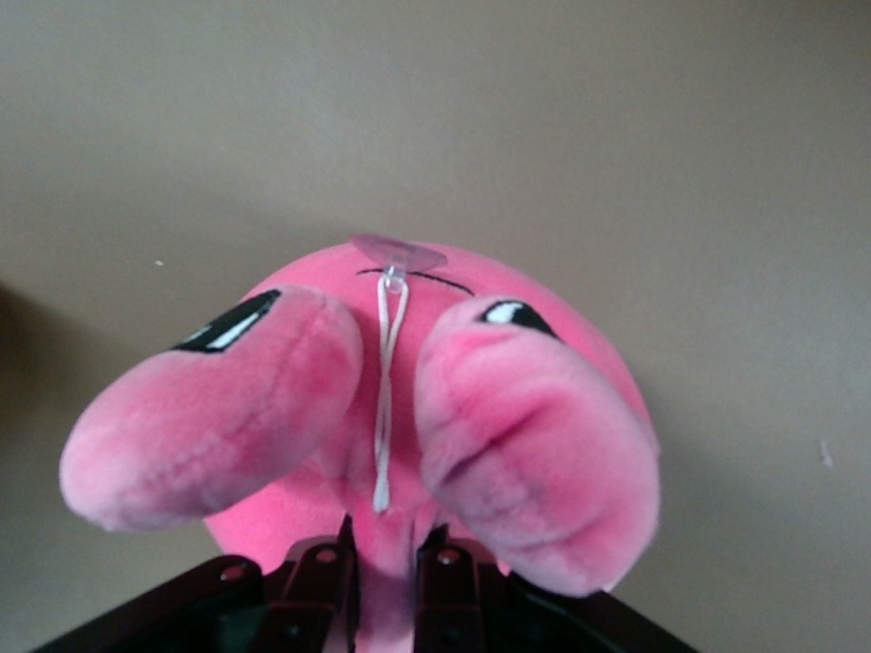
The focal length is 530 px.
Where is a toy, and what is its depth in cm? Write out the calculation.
Pixel: (449, 410)
Endpoints: (186, 339), (637, 556)
Size in the image = √((637 - 186)² + (556 - 339)²) = 500 px
True size ≈ 10.3 cm
Distance = focal length · true size / size in the image = 530 · 10.3 / 500 = 10.9 cm
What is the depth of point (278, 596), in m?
0.110
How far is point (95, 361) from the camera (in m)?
0.288
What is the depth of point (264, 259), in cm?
27.3
